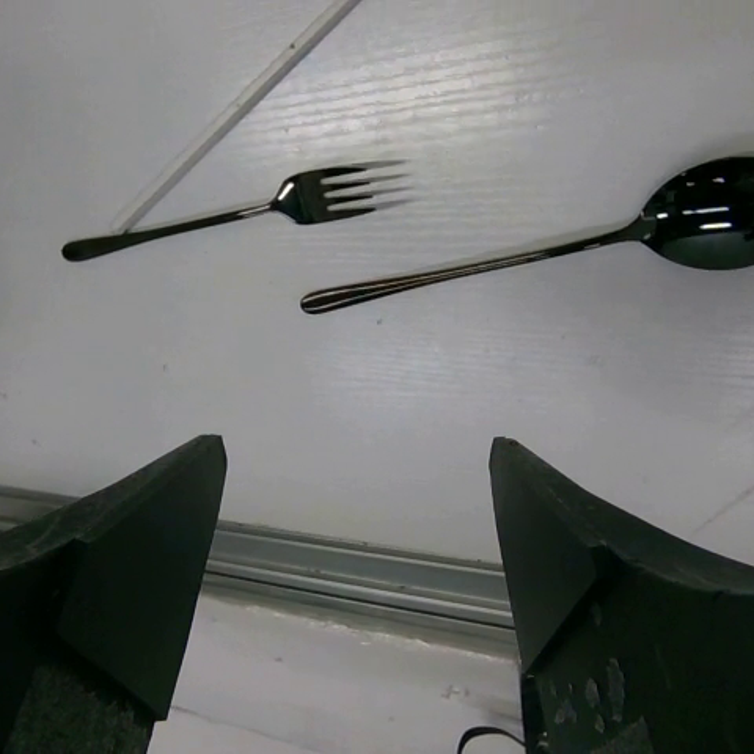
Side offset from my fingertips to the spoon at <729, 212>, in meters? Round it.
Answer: right 0.12
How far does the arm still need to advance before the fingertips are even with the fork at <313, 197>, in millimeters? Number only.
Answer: 160
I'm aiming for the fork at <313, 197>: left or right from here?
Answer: left
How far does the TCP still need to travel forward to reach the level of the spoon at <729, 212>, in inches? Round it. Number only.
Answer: 4
